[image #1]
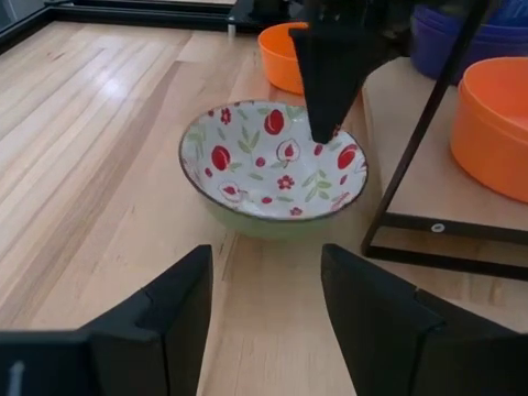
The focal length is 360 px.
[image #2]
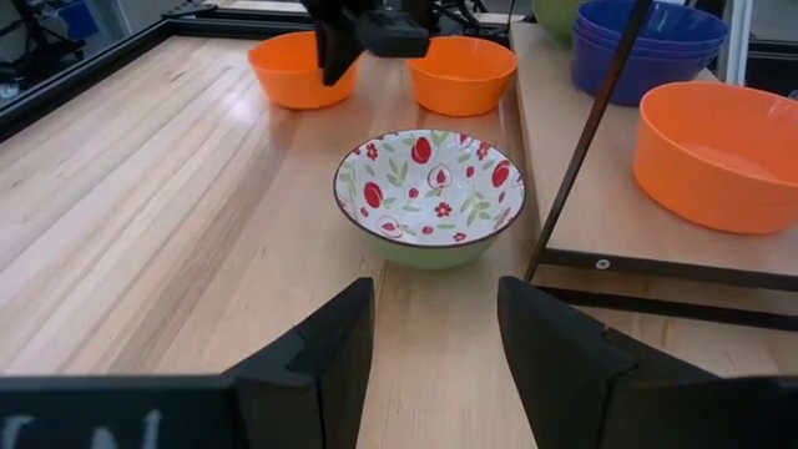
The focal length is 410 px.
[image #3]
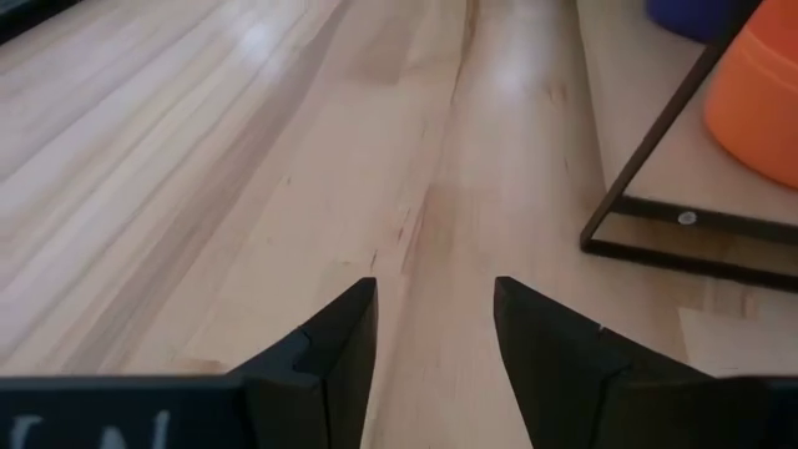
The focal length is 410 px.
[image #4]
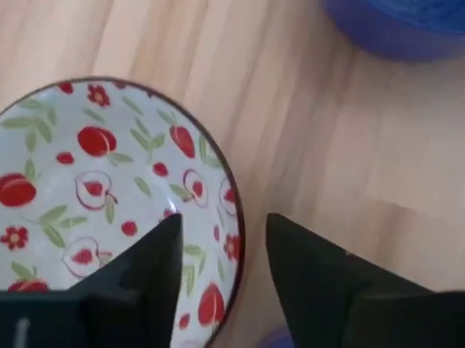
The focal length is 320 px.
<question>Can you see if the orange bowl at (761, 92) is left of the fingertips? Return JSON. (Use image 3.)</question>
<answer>{"estimate": false}</answer>
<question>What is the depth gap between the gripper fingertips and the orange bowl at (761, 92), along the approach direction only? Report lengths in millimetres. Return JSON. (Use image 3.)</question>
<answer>{"estimate_mm": 99}</answer>
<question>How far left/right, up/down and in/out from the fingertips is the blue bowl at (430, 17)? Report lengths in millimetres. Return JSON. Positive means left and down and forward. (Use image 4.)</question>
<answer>{"left_mm": -107, "down_mm": -77, "forward_mm": 80}</answer>
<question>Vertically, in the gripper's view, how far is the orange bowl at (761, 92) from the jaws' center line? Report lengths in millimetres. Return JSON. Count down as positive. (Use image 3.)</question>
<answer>{"down_mm": -51}</answer>
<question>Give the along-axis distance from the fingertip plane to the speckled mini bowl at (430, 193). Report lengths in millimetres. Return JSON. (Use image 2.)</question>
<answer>{"estimate_mm": 201}</answer>
